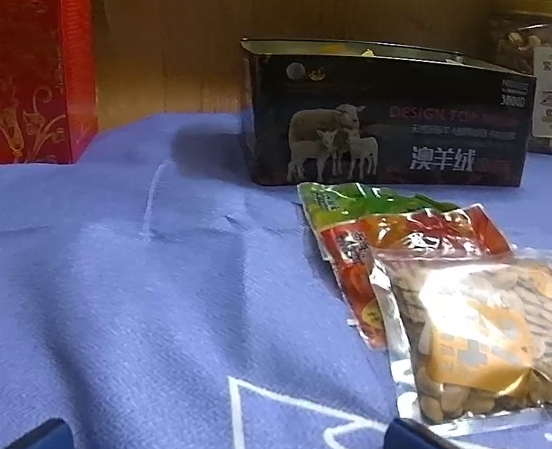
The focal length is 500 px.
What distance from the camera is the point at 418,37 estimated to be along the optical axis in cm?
46.2

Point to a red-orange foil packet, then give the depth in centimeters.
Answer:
(409, 235), 22.0 centimeters

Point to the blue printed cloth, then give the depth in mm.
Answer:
(22, 318), 180 mm

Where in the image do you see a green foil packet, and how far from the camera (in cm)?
(348, 199), 26.4 cm

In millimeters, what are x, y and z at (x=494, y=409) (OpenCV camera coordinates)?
(76, 60, 149)

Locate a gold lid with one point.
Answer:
[538, 8]

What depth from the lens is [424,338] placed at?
0.169 meters

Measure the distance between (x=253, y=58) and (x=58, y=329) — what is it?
7.35 inches

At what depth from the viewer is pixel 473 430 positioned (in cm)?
14.3

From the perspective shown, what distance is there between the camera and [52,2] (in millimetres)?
294

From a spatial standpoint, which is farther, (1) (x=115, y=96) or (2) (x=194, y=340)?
(1) (x=115, y=96)

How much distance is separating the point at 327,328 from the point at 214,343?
4.3 cm

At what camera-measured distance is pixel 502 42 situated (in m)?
0.419

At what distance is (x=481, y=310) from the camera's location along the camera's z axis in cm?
17.6

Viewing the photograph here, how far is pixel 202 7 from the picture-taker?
418 mm

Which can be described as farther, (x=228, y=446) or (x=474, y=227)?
(x=474, y=227)

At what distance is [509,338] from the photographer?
16.5 centimetres

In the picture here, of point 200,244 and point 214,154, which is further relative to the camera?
point 214,154

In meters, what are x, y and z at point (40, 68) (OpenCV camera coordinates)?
(-0.162, -0.117, 0.312)

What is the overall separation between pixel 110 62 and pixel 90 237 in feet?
0.839

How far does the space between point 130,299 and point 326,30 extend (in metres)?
0.351

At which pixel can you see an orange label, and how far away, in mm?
(495, 344), 163 mm
